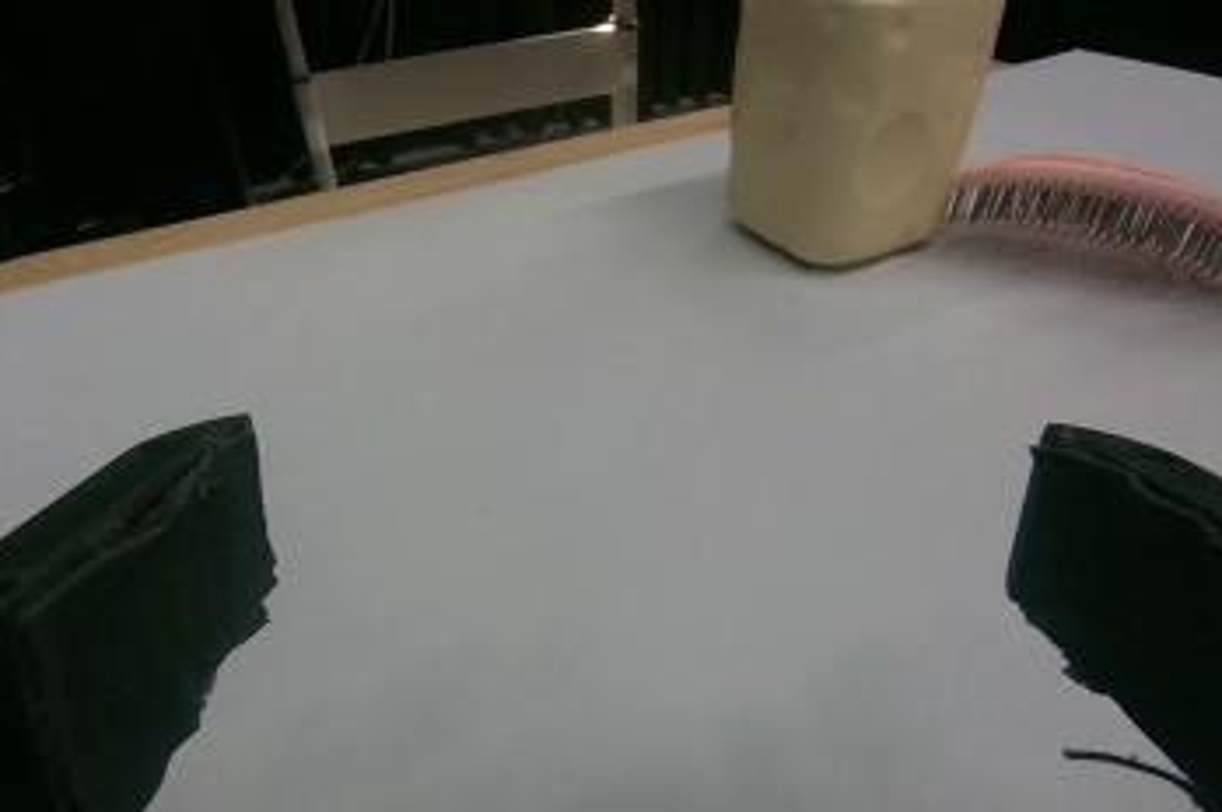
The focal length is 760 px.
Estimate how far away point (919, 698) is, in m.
0.179
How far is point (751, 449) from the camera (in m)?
0.251
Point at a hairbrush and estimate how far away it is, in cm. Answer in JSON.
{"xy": [1122, 211], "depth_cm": 31.4}
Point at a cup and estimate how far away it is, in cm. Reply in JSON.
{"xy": [859, 120], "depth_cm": 29.4}
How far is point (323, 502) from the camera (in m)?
0.239
